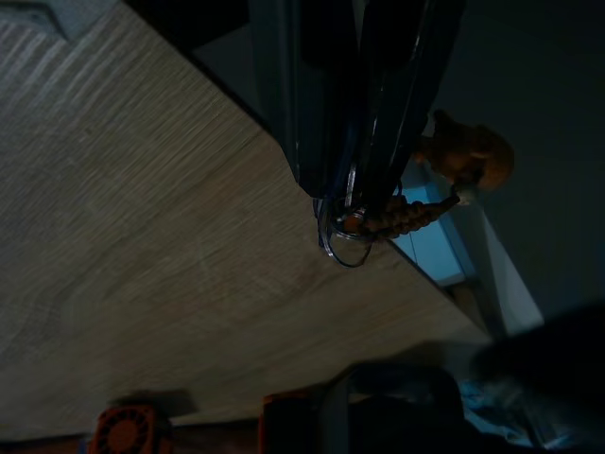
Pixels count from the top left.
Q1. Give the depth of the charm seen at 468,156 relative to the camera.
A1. about 9.3 centimetres

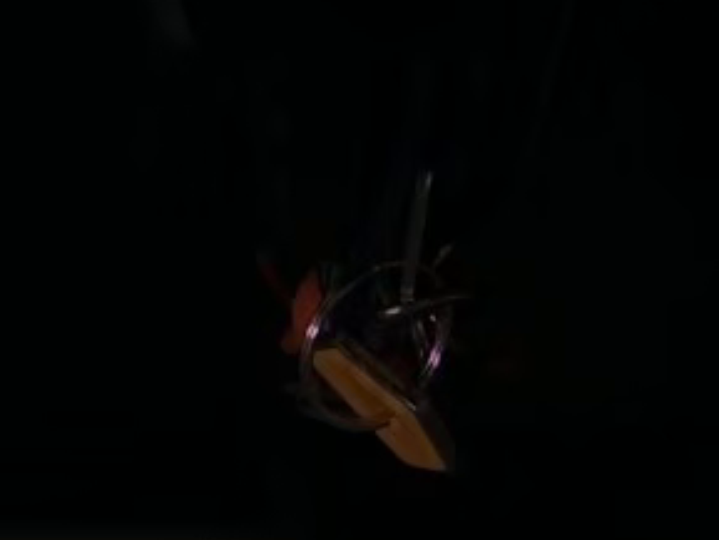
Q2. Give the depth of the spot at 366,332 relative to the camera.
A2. about 8.3 centimetres

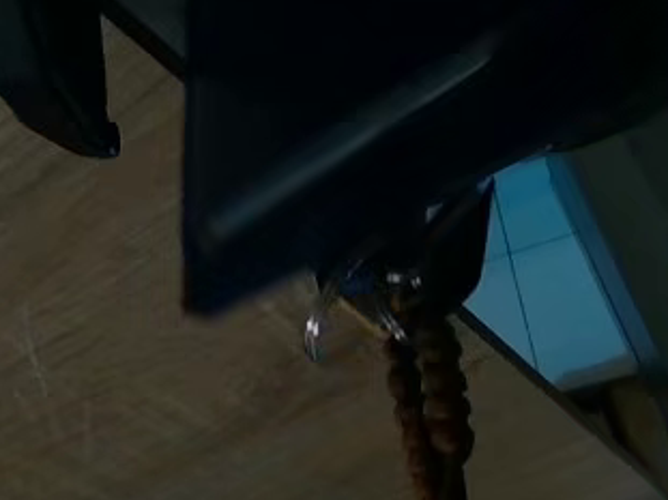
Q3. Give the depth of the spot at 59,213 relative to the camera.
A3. about 18.5 centimetres

